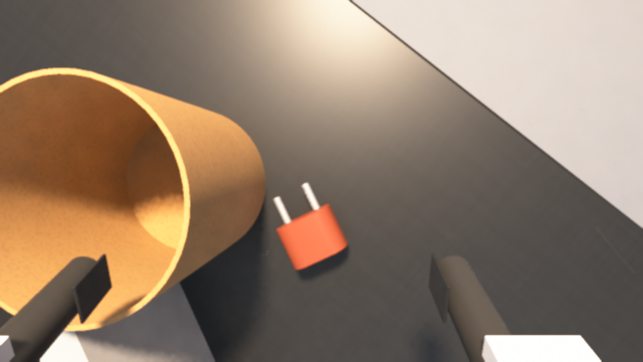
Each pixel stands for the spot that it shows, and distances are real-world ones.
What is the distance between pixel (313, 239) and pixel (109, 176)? about 5 inches
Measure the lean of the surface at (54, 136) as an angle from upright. about 1°
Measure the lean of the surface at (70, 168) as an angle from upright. about 1°
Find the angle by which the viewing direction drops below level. about 83°
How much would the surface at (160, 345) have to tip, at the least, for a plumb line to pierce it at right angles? about 90°
